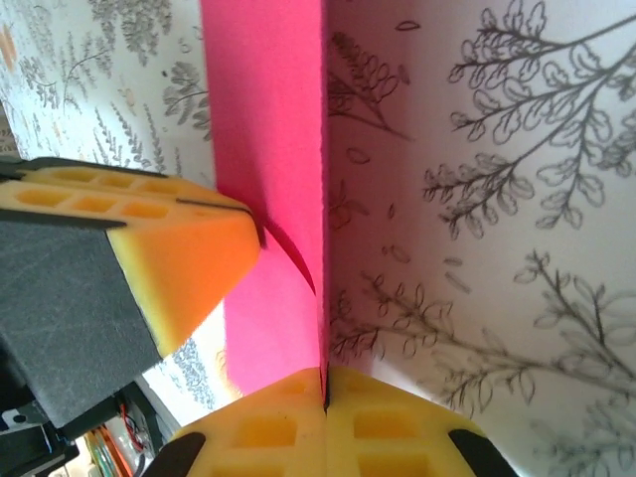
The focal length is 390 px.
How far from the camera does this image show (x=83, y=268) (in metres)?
0.084

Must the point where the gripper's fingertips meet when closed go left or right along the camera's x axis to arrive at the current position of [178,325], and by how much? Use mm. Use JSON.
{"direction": "left", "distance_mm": 36}

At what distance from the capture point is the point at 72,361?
91 mm

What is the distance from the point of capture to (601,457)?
2.64 inches

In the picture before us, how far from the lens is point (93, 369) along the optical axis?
93mm

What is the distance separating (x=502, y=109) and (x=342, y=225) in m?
0.046

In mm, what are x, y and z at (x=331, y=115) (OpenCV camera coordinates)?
(2, -28, 88)

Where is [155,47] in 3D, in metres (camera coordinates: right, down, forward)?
(-0.060, -0.070, 0.140)

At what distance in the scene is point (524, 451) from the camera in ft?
0.256

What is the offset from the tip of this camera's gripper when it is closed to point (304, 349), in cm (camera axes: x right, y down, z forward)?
(-0.6, -0.2, 2.4)

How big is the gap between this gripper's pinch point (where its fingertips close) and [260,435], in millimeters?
25

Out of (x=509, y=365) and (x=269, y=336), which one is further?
(x=269, y=336)

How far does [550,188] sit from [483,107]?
17 millimetres

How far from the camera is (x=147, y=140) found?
0.172 metres

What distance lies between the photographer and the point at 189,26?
12.0 centimetres

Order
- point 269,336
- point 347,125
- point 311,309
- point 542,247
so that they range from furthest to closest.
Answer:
1. point 269,336
2. point 311,309
3. point 347,125
4. point 542,247

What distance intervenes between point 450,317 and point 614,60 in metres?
0.052

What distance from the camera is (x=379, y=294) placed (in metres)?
0.095

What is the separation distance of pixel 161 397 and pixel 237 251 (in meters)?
0.270

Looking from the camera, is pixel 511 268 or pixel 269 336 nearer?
pixel 511 268

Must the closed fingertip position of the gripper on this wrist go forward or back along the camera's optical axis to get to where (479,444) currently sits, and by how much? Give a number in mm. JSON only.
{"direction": "back", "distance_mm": 35}

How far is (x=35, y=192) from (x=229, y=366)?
0.104 meters

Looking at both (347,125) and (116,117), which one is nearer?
(347,125)

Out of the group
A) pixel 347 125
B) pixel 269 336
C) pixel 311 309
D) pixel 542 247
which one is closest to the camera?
pixel 542 247

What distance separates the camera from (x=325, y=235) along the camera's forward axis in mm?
91

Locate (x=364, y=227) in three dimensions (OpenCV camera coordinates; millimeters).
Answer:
(10, -3, 92)

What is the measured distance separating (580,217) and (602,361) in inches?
0.95
